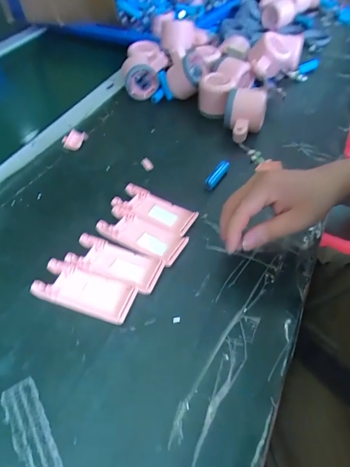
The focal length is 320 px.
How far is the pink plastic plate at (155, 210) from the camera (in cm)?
39.5
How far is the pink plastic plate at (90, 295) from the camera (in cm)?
32.7
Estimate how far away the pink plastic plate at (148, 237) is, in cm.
37.0
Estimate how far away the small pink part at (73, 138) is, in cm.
49.9
